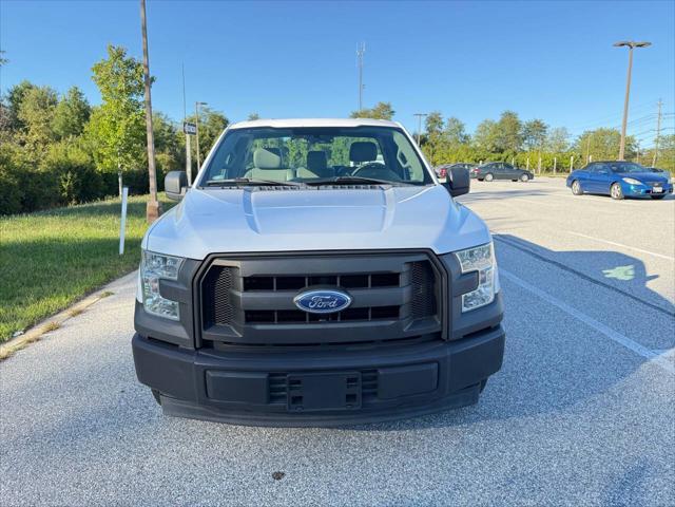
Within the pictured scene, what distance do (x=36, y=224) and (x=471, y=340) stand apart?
11929mm

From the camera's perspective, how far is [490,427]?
2.87 m

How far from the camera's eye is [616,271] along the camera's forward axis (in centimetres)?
669

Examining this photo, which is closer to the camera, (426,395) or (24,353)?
(426,395)

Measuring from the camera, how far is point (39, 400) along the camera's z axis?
3262mm

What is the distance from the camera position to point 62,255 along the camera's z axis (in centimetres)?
783

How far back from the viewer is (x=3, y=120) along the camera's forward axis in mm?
30656

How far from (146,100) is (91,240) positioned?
20.5 ft

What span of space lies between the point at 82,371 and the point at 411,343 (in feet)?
8.96

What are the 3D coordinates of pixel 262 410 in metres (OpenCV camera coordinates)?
(-0.36, 0.74, 2.28)

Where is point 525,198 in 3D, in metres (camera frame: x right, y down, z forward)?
(8.17, -2.40, 20.95)

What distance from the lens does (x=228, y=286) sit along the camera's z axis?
7.52ft

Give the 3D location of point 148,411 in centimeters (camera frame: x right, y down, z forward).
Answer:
(-121, 101, 308)

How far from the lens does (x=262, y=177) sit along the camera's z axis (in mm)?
3729

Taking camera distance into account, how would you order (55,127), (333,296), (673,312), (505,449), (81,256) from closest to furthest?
(333,296) → (505,449) → (673,312) → (81,256) → (55,127)

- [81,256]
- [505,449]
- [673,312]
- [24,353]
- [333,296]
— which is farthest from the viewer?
[81,256]

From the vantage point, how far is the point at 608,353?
154 inches

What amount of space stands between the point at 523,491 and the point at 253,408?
53.6 inches

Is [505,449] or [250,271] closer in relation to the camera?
[250,271]

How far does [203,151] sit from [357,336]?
6208cm

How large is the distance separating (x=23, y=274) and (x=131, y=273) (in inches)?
53.8

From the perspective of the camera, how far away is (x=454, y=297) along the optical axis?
2338mm
